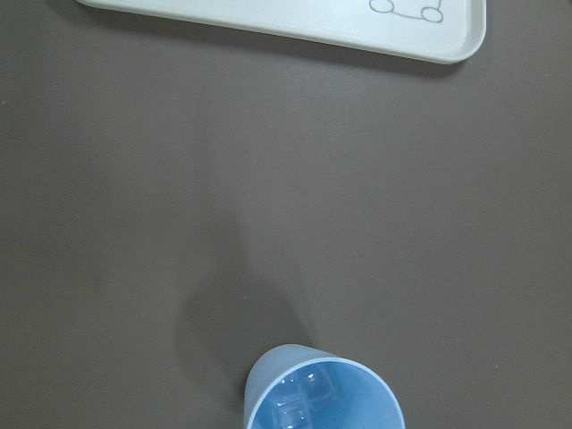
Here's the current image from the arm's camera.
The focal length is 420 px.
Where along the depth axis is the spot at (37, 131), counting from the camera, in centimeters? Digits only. 25.5
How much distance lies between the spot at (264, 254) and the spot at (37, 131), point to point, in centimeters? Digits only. 16.0
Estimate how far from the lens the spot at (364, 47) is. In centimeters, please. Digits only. 29.9
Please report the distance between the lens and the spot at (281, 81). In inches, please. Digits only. 11.5
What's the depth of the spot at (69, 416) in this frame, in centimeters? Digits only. 24.3
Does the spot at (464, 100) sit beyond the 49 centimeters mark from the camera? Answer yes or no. No.
